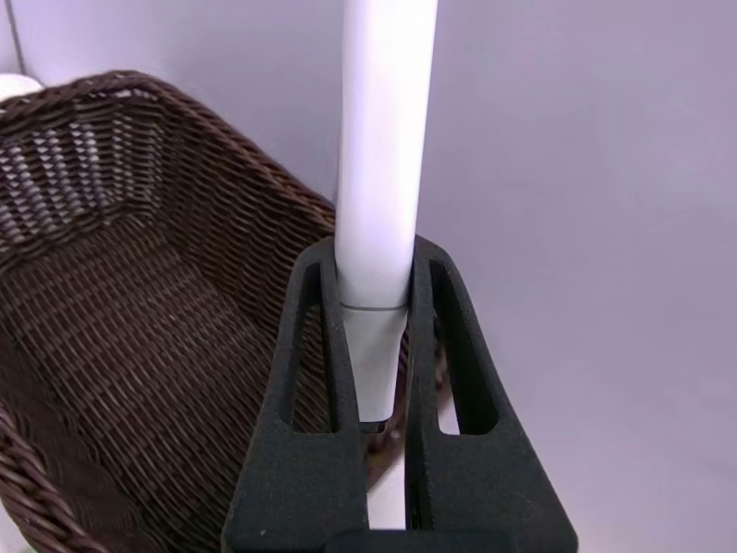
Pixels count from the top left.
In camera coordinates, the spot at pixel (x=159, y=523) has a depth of 27 centimeters.
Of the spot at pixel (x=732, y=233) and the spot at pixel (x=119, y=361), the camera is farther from the spot at pixel (x=119, y=361).
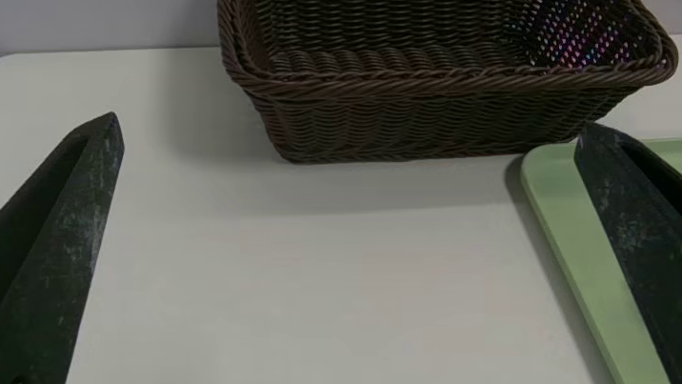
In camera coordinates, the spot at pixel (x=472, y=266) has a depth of 40 centimeters.
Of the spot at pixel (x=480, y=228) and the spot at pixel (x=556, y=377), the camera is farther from the spot at pixel (x=480, y=228).
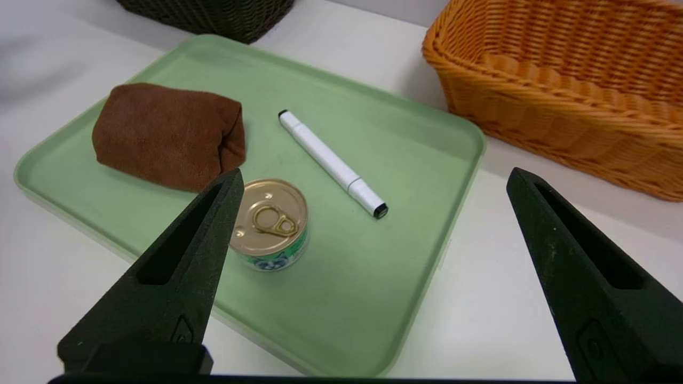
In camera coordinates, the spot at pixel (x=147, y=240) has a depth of 29 centimeters.
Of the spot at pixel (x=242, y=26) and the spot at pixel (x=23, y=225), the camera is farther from the spot at pixel (x=242, y=26).
